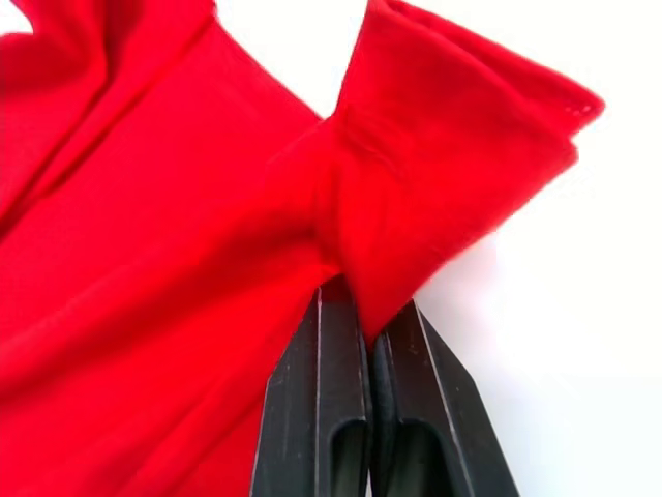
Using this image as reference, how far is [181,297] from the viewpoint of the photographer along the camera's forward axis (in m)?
0.102

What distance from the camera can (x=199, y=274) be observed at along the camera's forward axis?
101mm

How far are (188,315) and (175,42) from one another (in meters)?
0.102

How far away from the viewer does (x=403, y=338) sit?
6.5 cm

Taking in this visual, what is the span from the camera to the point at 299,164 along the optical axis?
95 mm

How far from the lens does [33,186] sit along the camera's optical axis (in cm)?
14.8

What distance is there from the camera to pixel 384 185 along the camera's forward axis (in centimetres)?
7.4

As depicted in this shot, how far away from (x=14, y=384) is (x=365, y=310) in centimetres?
10.6

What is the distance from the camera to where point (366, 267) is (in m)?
0.069

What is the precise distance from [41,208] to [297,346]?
0.129m

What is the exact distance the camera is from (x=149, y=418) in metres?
0.099

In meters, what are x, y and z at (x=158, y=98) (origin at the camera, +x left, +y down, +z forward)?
(0.061, -0.051, 0.141)

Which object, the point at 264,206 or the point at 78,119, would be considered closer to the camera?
the point at 264,206

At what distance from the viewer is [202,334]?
0.101 metres

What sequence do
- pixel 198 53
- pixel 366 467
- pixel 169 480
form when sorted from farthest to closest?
pixel 198 53, pixel 169 480, pixel 366 467

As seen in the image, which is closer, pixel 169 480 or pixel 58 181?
pixel 169 480

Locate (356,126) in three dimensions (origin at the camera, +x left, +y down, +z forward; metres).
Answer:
(-0.005, -0.024, 0.082)

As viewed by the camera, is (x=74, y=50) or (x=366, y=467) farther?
(x=74, y=50)

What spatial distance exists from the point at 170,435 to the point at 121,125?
4.21 inches

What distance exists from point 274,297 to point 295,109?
56 millimetres

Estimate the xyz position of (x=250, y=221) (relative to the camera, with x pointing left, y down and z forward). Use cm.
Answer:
(1.9, -0.6, 9.7)

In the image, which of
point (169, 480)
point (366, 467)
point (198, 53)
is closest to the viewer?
point (366, 467)

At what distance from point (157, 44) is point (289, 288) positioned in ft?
0.366
